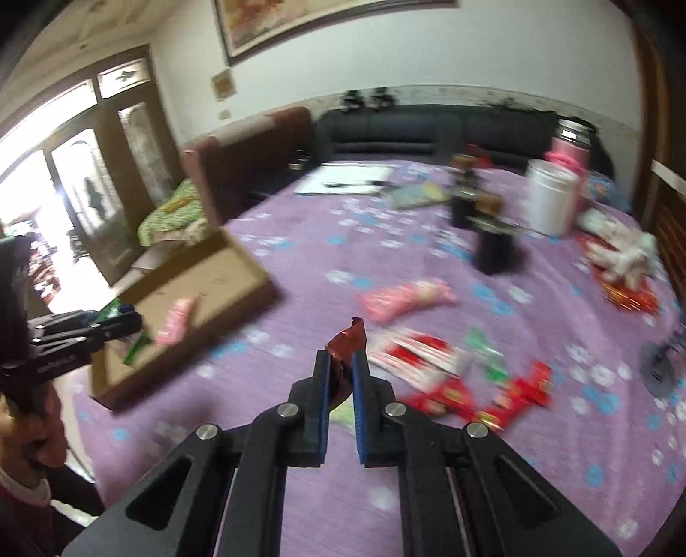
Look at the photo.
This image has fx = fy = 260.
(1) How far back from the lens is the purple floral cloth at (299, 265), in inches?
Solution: Approximately 14.7 inches.
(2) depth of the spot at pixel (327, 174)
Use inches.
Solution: Approximately 25.0 inches.
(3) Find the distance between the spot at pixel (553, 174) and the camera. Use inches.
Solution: Approximately 10.6 inches.
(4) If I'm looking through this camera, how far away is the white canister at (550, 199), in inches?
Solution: Approximately 11.3 inches.
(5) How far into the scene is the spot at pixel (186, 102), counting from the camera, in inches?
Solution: Approximately 80.4 inches.
